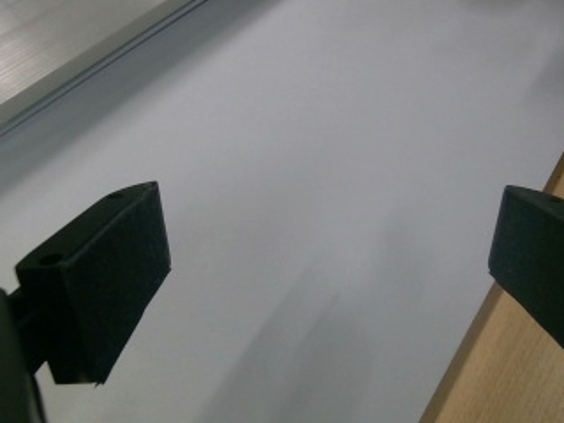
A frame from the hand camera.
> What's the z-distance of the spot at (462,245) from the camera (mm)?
150 mm
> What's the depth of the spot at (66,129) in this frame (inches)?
8.6 in
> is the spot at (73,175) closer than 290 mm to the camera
yes
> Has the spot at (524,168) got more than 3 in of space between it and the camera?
yes
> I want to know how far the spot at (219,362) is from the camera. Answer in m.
0.137 m
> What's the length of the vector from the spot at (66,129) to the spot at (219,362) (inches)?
6.4 in
